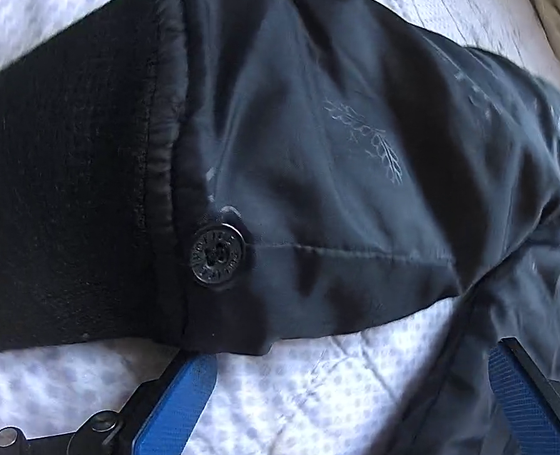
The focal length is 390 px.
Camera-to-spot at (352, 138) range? 0.115 m.
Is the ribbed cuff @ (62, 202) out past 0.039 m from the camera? Yes.
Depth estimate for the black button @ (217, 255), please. 0.087 m.
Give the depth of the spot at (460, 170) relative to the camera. 0.138 m.
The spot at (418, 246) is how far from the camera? 0.127 m.
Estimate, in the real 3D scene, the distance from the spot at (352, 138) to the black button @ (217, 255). 0.057 m.
